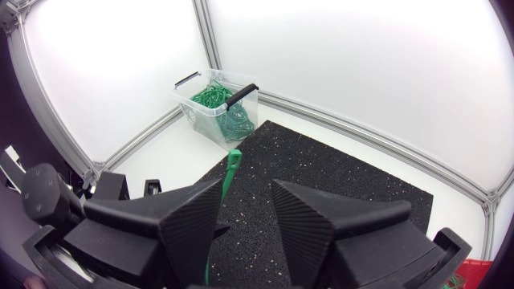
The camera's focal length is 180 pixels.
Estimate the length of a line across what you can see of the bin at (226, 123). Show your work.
Actual size ~ 25.0 cm
Edges: (178, 101), (257, 116)
Apparent size = sqrt((257 - 178)**2 + (116 - 101)**2) = 80 px
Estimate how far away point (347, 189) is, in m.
0.385
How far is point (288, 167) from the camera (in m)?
0.466
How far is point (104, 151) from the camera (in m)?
0.560
